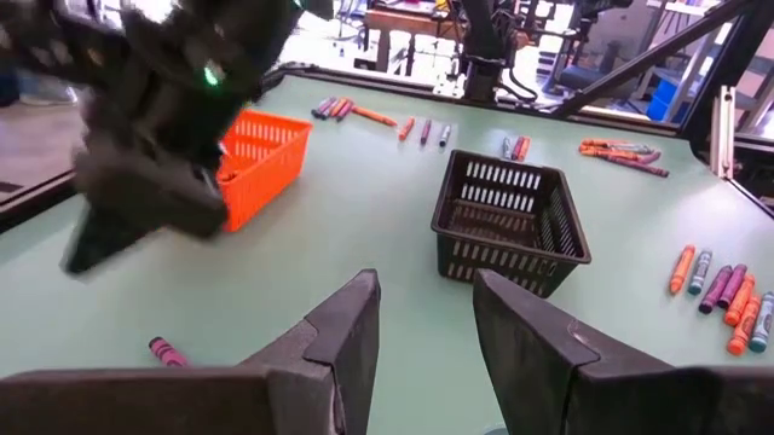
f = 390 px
Do I correct left or right to get aligned with the orange bin at (x=264, y=140)?
left

How far would the fingers have to move in a straight line to touch the purple crayon at (x=718, y=284), in cm?
40.2 cm

Compared with the jaws, is the magenta crayon at (x=162, y=349) on the left or the right?
left

Distance between end-effector fingertips and the blue-grey crayon at (x=705, y=257), in cm?
44.2 cm

